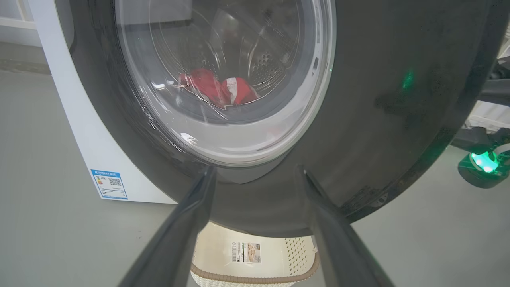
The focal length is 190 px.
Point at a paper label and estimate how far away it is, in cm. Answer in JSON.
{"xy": [245, 249], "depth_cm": 55.1}
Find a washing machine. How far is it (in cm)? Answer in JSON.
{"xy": [240, 92], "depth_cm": 46.6}
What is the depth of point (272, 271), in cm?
51.9
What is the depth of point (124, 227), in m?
0.528
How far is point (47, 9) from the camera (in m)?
0.268
